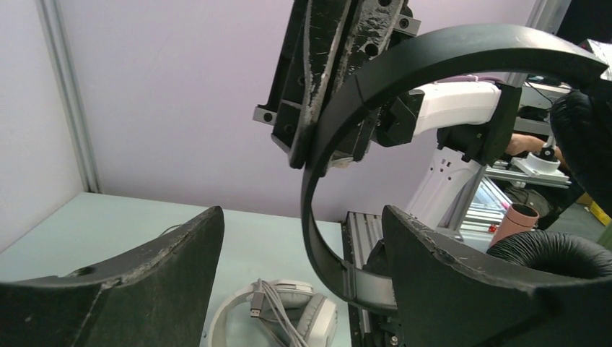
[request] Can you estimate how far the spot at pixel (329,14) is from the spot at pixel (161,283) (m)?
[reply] 0.151
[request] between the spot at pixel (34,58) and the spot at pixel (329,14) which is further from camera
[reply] spot at pixel (34,58)
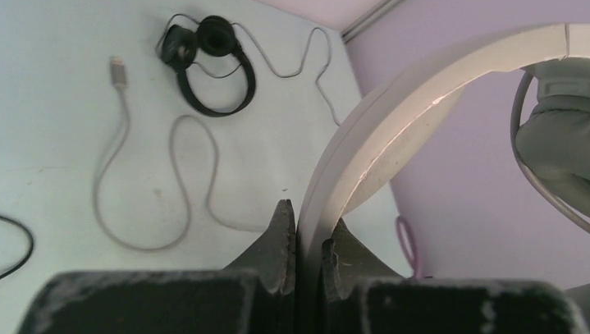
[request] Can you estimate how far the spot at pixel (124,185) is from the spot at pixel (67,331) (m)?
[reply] 0.507
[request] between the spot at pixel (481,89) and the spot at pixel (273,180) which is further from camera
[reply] spot at pixel (481,89)
